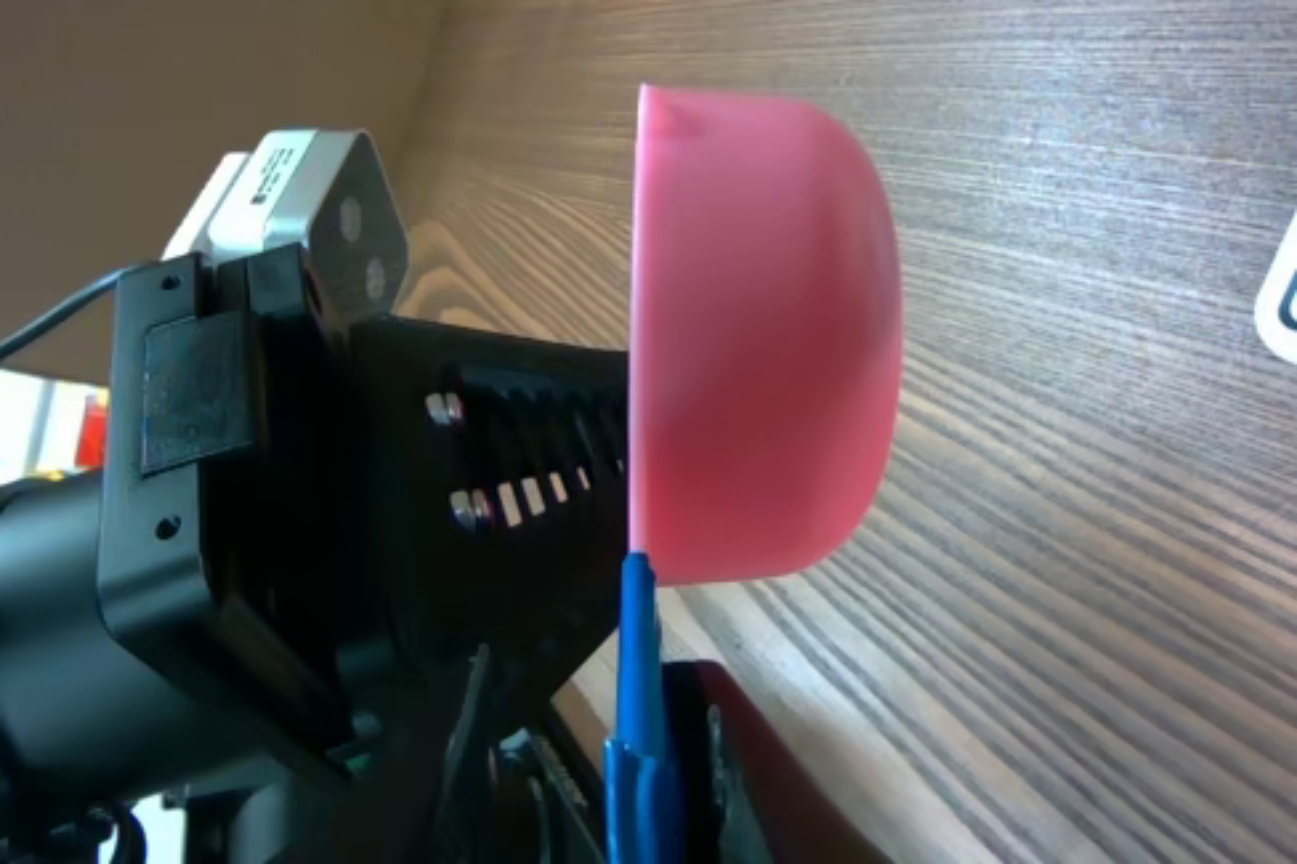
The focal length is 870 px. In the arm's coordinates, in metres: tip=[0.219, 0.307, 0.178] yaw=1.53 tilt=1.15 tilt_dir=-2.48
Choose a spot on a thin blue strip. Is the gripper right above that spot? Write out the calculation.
Thin blue strip: at (636, 703)
Spot straight below the gripper: (1258, 695)
Gap right in the picture: about 0.016 m (as if seen from straight overhead; perspective puts the point's pixel left of the landing spot)
Gap up in the picture: about 0.000 m
Picture right, in the arm's axes = (cos(yaw), sin(yaw)) = (cos(1.53), sin(1.53)) = (0.041, 0.999)
Picture up, in the arm's axes = (-sin(yaw), cos(yaw)) = (-0.999, 0.041)
Move = gap right * picture right + gap up * picture up = 0.016 * (0.041, 0.999) + 0.000 * (-0.999, 0.041) = (0.001, 0.016) m
New position = tip + move = (0.219, 0.307) + (0.001, 0.016) = (0.220, 0.323) m
Length of the move = sqrt(0.001^2 + 0.016^2) = 0.016 m
Lined up (within 0.02 m)? 0.016 < 0.02, so yes
